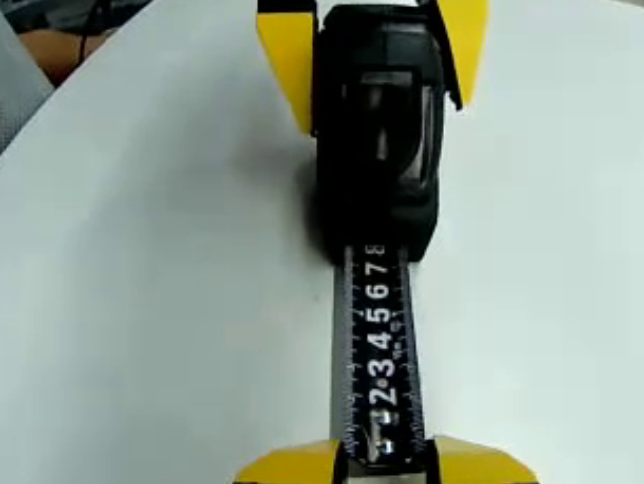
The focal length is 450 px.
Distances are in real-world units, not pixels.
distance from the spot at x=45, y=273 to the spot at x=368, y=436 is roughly 17 centimetres
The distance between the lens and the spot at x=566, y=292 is 16 centimetres.
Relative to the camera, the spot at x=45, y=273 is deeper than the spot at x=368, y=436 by 7 centimetres.
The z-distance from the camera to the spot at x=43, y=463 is 13 centimetres.
